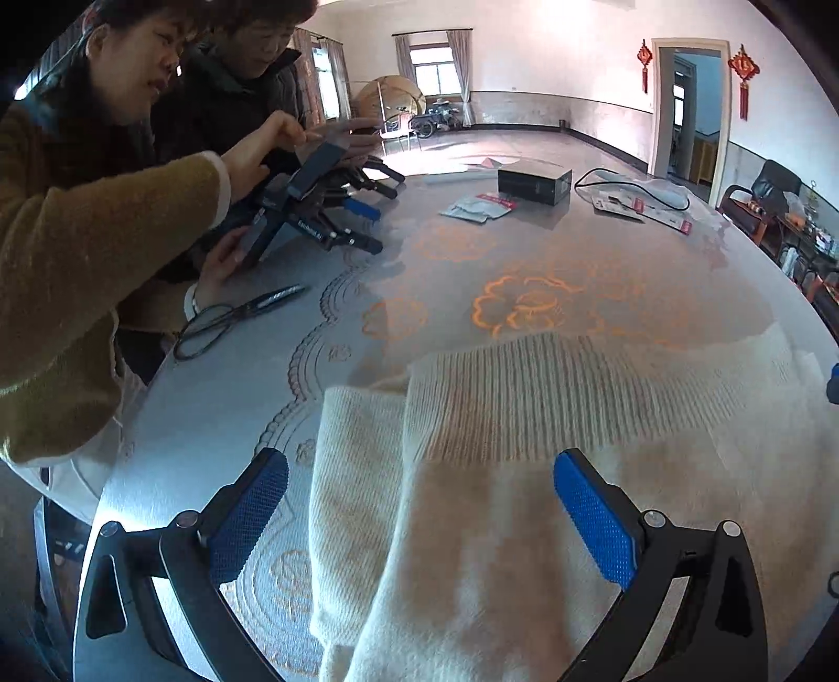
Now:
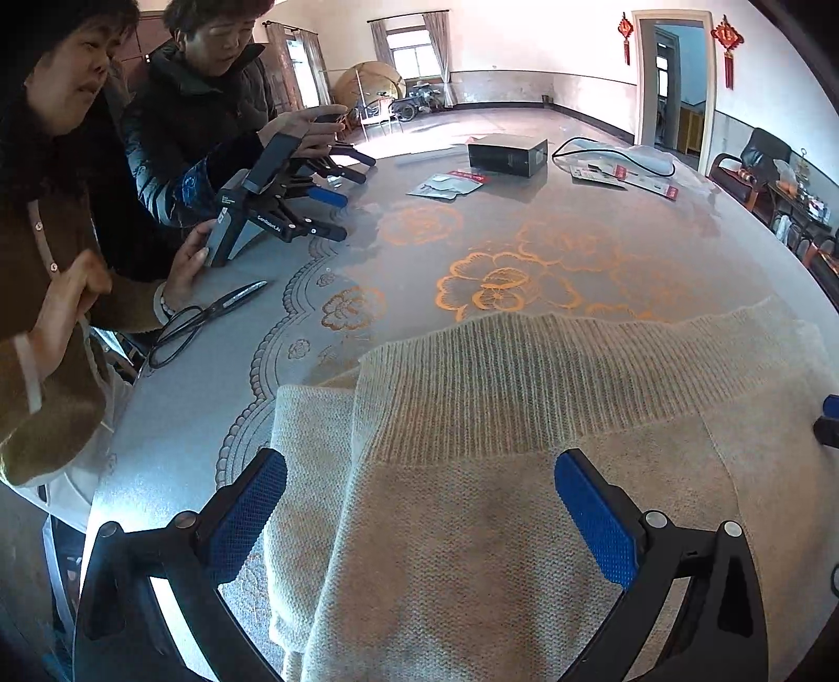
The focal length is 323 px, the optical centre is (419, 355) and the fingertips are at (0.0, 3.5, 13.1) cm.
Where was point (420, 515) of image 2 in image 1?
[471, 512]
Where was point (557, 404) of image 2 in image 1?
[592, 414]
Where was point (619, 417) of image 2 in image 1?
[642, 429]
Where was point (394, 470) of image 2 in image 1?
[446, 469]
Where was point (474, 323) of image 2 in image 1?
[518, 339]
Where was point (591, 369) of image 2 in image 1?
[621, 385]
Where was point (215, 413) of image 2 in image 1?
[248, 410]
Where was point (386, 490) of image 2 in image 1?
[440, 487]
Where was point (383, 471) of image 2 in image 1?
[437, 469]
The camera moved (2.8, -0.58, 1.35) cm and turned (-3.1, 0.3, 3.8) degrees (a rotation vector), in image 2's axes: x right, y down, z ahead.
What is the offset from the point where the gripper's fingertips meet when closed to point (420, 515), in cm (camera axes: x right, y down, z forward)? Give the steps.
Match in image 1: (471, 512)
Lens distortion: too large to triangulate
Depth ≈ 12.9 cm
Right of the camera ≈ 0.1 cm
Down from the camera ≈ 7.0 cm
Offset = (right, down, depth) - fingertips = (0.1, 7.0, 12.9) - (0.0, 3.5, 13.1) = (0.1, 3.5, -0.2) cm
Is that point where the fingertips would close? no
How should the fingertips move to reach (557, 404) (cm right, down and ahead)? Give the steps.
Match in image 1: (592, 414)
Lens distortion: too large to triangulate
Depth ≈ 14.9 cm
Right of the camera ≈ 6.9 cm
Down from the camera ≈ 2.4 cm
Offset = (right, down, depth) - fingertips = (6.9, 2.4, 14.9) - (0.0, 3.5, 13.1) = (6.9, -1.1, 1.8) cm
Is that point where the fingertips would close? no
